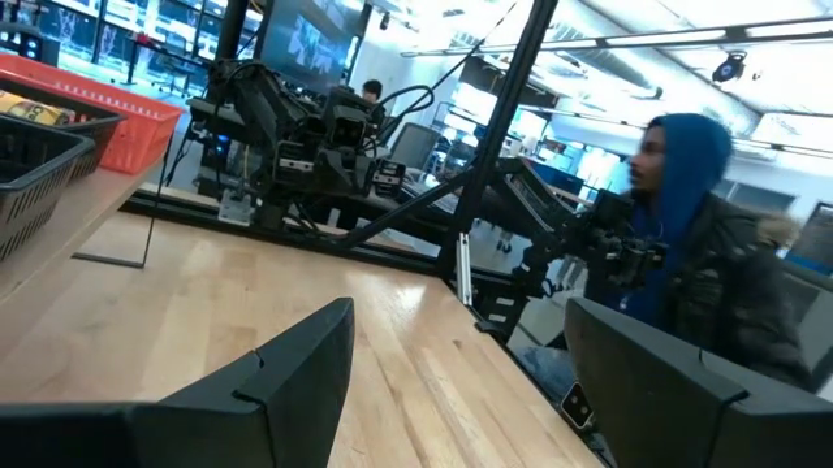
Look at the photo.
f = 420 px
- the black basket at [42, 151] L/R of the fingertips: left
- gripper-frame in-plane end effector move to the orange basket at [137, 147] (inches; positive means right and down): -11.1, +0.0
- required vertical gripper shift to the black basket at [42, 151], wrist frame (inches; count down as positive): -0.5
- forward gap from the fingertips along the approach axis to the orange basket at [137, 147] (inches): 12.1
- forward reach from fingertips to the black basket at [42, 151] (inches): 8.0
